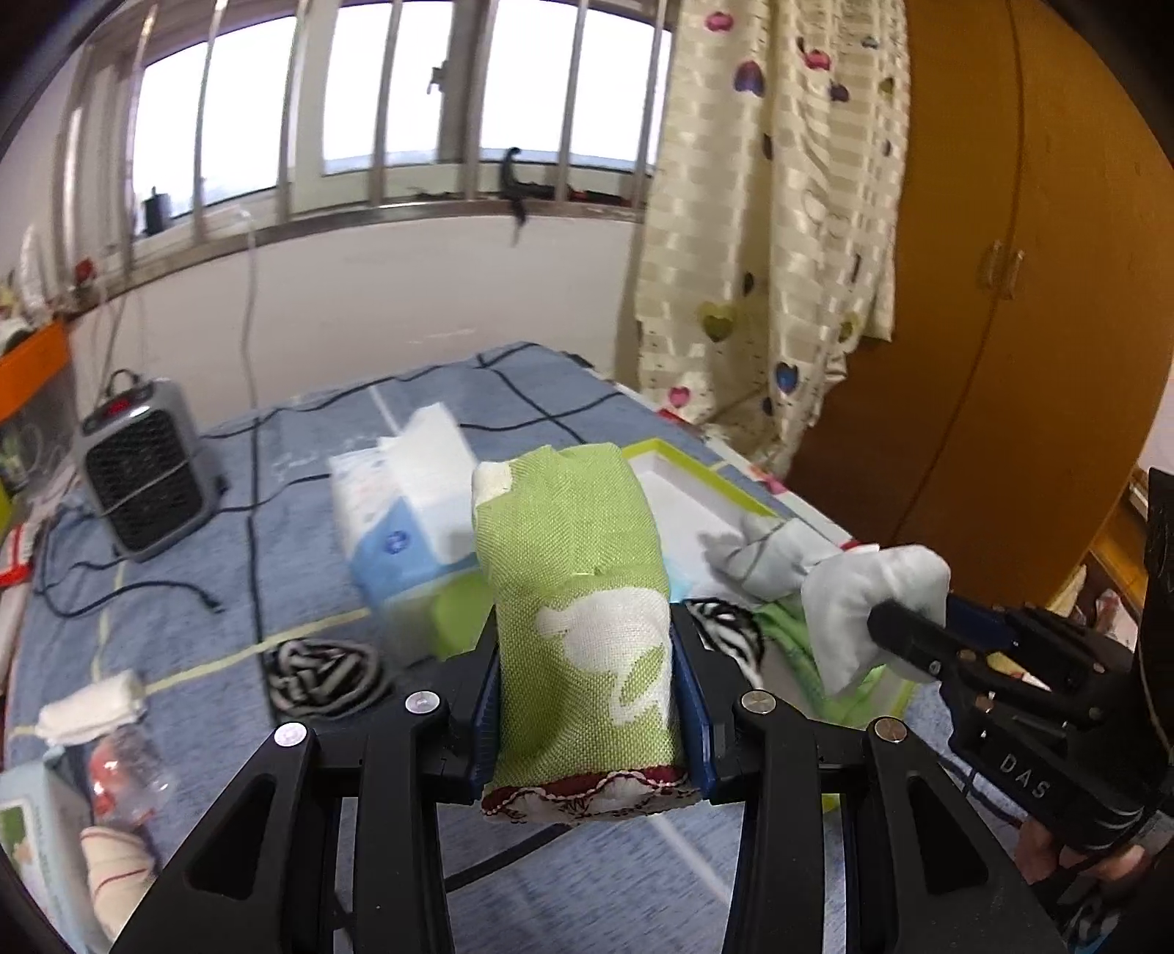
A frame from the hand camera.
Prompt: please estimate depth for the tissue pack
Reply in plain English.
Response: Estimated at 228 mm.

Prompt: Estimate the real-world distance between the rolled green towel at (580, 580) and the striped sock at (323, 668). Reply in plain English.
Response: Roughly 176 mm in a straight line.

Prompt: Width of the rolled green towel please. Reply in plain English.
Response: About 39 mm across.

